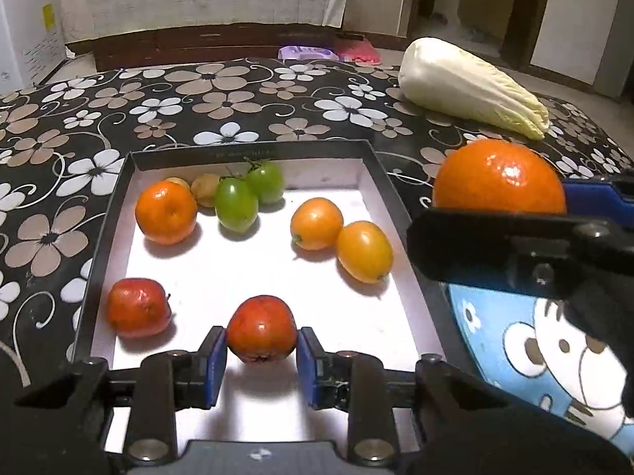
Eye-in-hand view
Which way across the photo must the white tray at 386,193 be dragged so that it reaches the red fruit at 261,336? Answer right or left.
Answer:
left
Picture-wise, is the red fruit at 261,336 up or down from the white tray at 386,193?
Answer:
down
Seen from the camera, does the red fruit at 261,336 have to move closer or farther to get over to the white tray at 386,193?
Answer:
farther
